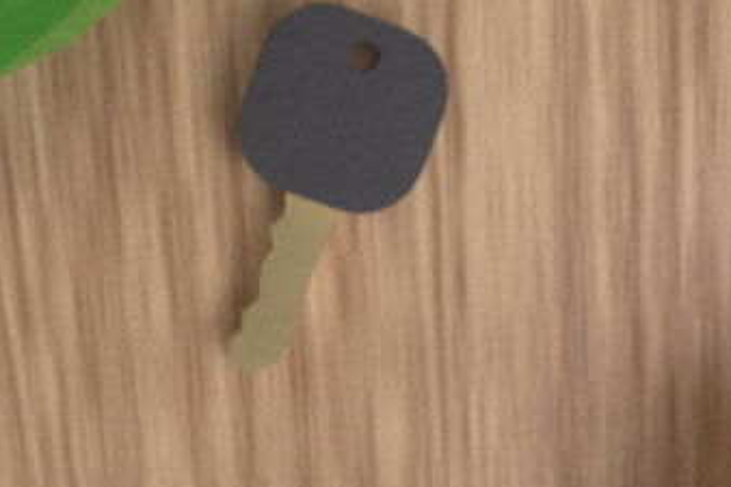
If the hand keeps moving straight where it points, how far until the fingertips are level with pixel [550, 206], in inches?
1.7 in

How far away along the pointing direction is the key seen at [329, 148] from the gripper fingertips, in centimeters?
4.2 cm

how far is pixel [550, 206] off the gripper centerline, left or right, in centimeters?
right by 3.3 cm

